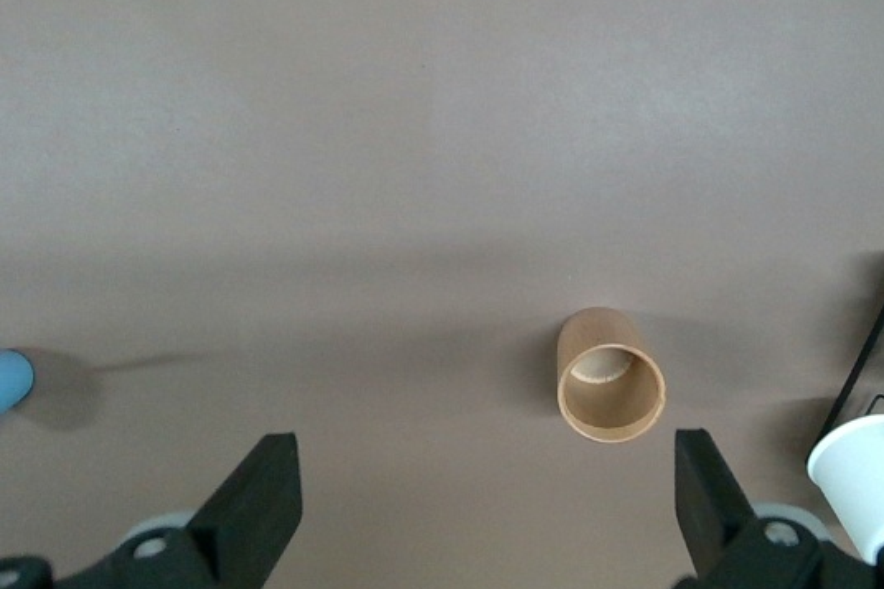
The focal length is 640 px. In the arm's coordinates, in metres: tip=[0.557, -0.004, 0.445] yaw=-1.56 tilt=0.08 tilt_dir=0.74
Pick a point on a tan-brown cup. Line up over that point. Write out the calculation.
Tan-brown cup: pixel (611, 383)
Going straight down, the gripper lands at: (539, 240)
Offset right in the picture ≈ 0.064 m
Offset up in the picture ≈ -0.129 m
Picture right, in the arm's axes = (cos(yaw), sin(yaw)) = (cos(-1.56), sin(-1.56)) = (0.011, -1.000)
Picture up, in the arm's axes = (-sin(yaw), cos(yaw)) = (1.000, 0.011)
Move = offset right × picture right + offset up × picture up = 0.064 × (0.011, -1.000) + (-0.129) × (1.000, 0.011) = (-0.128, -0.065) m
New position = tip + move = (0.557, -0.004) + (-0.128, -0.065) = (0.429, -0.069) m
Length of the move = √((-0.128)² + (-0.065)²) = 0.144 m
Lined up before moving (within 0.02 m)? 0.144 ≥ 0.02, so no
